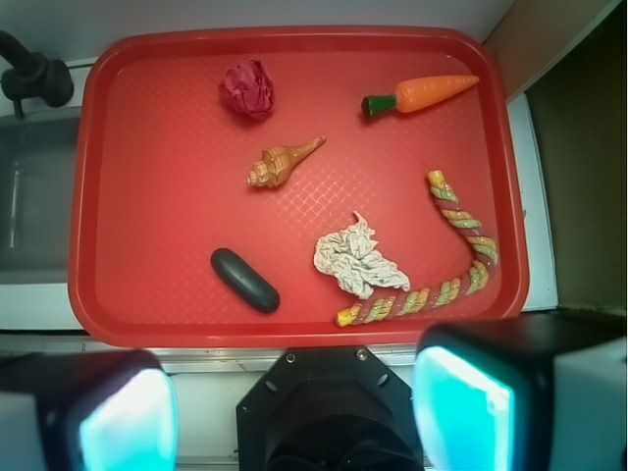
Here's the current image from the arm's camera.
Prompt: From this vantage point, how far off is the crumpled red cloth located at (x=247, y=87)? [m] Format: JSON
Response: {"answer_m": 0.27}

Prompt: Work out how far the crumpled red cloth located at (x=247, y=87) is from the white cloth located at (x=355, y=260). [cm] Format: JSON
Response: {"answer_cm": 17}

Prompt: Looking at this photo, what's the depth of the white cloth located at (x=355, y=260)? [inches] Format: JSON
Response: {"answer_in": 10}

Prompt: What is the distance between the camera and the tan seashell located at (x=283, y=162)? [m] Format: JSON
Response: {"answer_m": 0.28}

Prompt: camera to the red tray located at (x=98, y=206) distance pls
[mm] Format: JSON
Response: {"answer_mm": 291}

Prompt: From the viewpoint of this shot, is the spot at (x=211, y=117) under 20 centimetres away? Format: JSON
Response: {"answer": false}

